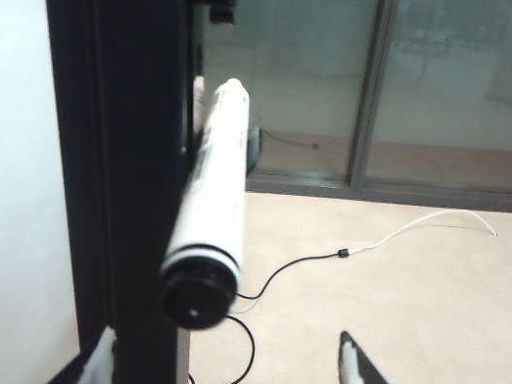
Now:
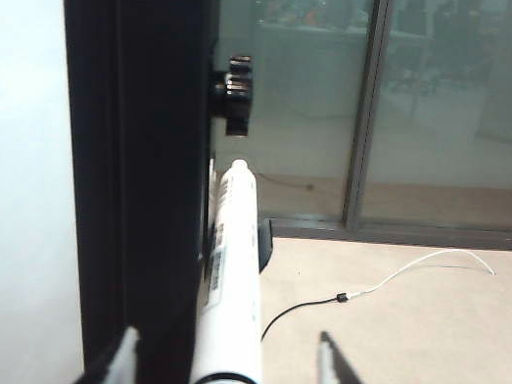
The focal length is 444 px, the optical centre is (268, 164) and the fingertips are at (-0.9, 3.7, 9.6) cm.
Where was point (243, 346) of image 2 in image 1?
[222, 224]
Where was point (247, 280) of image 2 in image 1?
[231, 175]
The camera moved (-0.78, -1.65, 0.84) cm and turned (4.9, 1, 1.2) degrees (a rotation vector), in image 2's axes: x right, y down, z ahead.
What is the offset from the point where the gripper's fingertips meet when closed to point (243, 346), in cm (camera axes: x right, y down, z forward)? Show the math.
In image 1: (222, 224)
Lens distortion: small
Corrected for the turn = (222, 224) rotated by (-4.9, -1, -1.2) degrees = (215, 264)
Parallax in y = 264 - 346 = -82 px
Pixels from centre = 264 - 164 = 100 px
Depth = (focal length · move down - pixels from centre · move ahead) / parallax = (444 · (-1.65) - 100 · 0.84) / (-82) = (-732.6 - 84) / (-82) = -816.6 / (-82) = 10.0 cm
Right of the camera = (x - centre x) · depth / focal length = (243 - 268) · 10.0 / 444 = -0.6 cm
Down from the camera = (y - centre y) · depth / focal length = (346 - 164) · 10.0 / 444 = 4.1 cm
Offset = (right, down, depth) - fingertips = (-0.6, 4.1, 10.0) - (-0.9, 3.7, 9.6) = (0.3, 0.4, 0.4) cm
Between the fingers? yes
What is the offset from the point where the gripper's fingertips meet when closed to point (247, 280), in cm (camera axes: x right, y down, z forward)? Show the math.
In image 1: (231, 175)
Lens distortion: small
Corrected for the turn = (231, 175) rotated by (-4.9, -1, -1.2) degrees = (224, 214)
Parallax in y = 214 - 280 = -66 px
Pixels from centre = 214 - 164 = 50 px
Depth = (focal length · move down - pixels from centre · move ahead) / parallax = (444 · (-1.65) - 50 · 0.84) / (-66) = (-732.6 - 42) / (-66) = -774.6 / (-66) = 11.7 cm
Right of the camera = (x - centre x) · depth / focal length = (247 - 268) · 11.7 / 444 = -0.6 cm
Down from the camera = (y - centre y) · depth / focal length = (280 - 164) · 11.7 / 444 = 3.1 cm
Offset = (right, down, depth) - fingertips = (-0.6, 3.1, 11.7) - (-0.9, 3.7, 9.6) = (0.3, -0.6, 2.1) cm
Between the fingers? no
